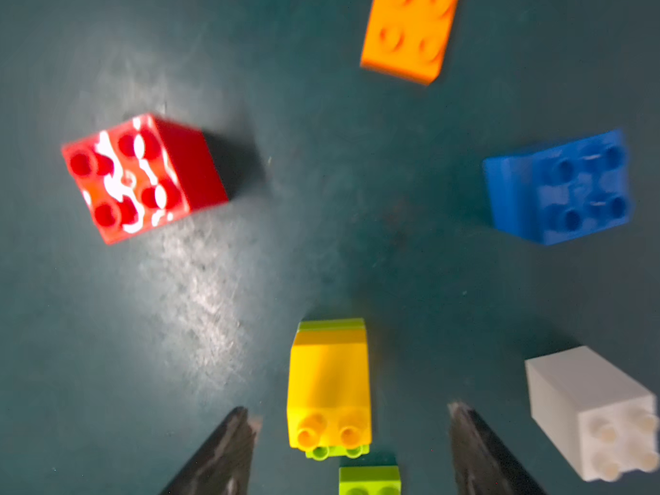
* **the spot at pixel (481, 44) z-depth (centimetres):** 14
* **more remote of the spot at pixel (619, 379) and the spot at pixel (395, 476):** spot at pixel (395, 476)
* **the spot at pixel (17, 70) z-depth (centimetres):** 14
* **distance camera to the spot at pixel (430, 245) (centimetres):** 16
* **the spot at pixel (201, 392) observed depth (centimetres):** 17
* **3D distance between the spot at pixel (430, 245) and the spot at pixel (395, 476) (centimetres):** 12
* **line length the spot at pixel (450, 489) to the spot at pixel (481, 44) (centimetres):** 21
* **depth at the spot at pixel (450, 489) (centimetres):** 18
